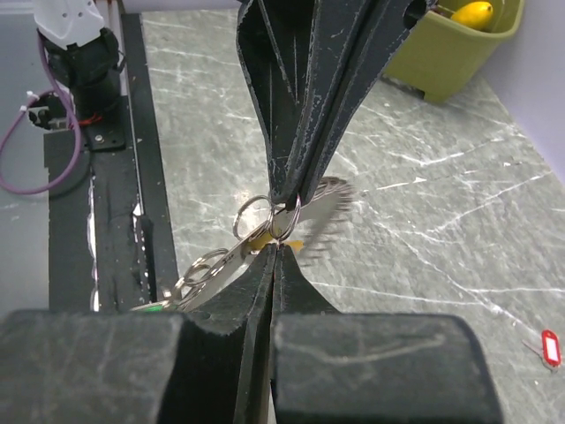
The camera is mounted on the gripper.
1. How long would a straight line from the spot at pixel column 483, row 228 to the spot at pixel column 520, row 204 be? Report lengths in centimetres.
10.3 cm
2. Straight-line distance, the spot at pixel column 401, row 359 to the spot at pixel column 192, row 202? Report lengths in centimetres.
51.1 cm
3. What is the direct line distance between the spot at pixel column 439, row 35 and the spot at pixel column 76, row 42? Report lengths in centimetres.
54.6 cm
